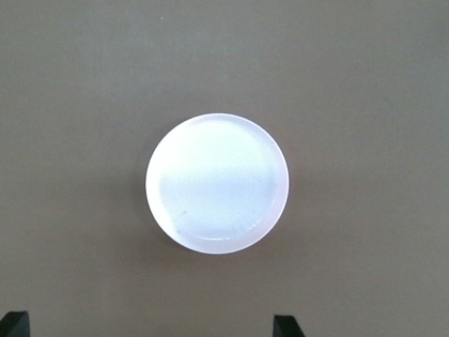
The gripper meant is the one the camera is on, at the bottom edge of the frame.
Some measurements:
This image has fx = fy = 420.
In the tool frame, where vertically is the plate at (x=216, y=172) compared with the gripper's line of pointing?

Up: 0.7 inches

How far must I translate sideways so my jaws align with the plate?

Right: 2.3 inches

Determine if the end effector, advanced 40 inches along its pointing direction, would still be short of the plate. Reply YES or NO.

NO

